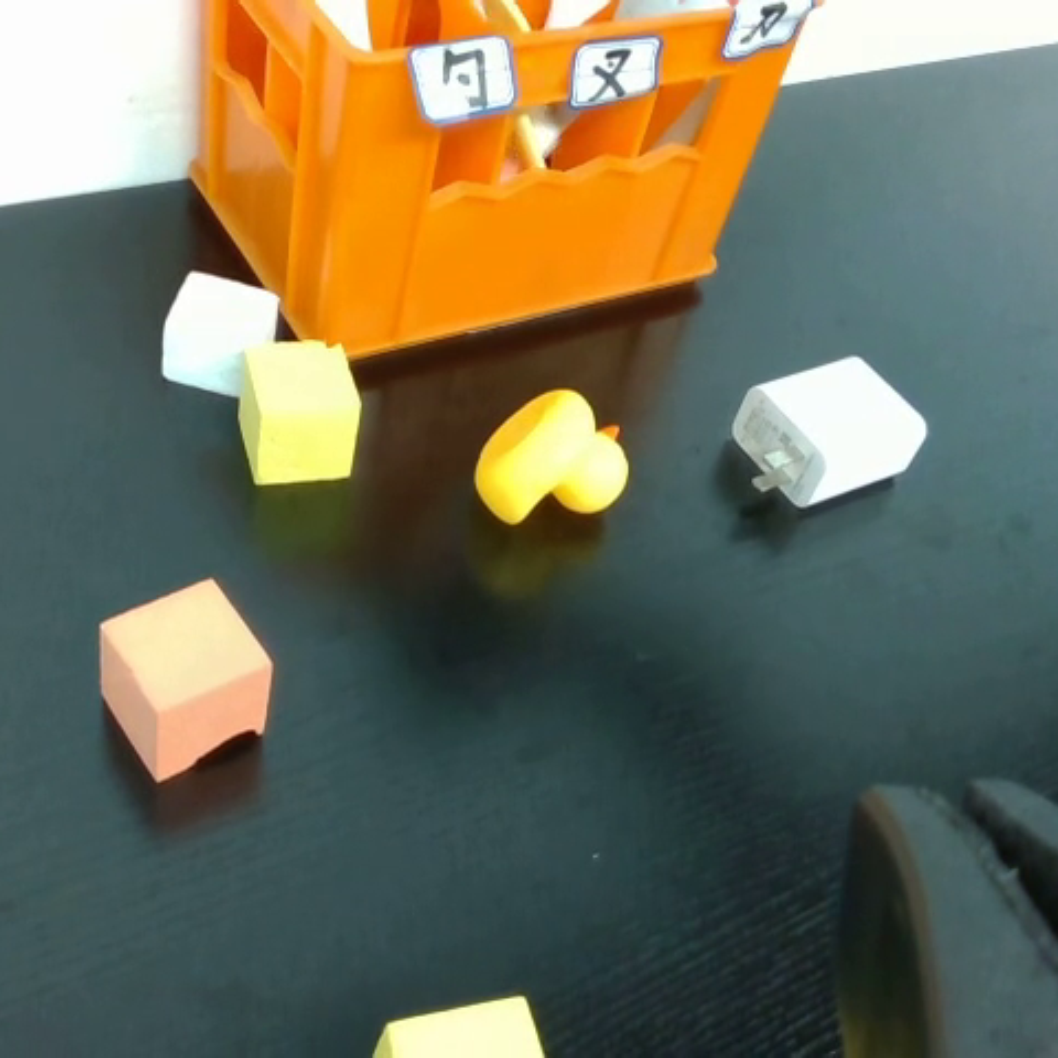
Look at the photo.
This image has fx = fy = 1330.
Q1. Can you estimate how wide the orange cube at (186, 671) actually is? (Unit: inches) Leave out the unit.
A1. 2.0

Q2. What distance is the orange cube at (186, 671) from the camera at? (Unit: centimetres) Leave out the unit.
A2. 37.4

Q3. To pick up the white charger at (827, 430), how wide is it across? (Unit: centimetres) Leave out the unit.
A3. 6.2

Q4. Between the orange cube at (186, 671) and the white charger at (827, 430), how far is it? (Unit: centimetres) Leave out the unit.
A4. 26.2

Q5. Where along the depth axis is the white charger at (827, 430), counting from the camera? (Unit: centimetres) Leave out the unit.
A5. 49.8

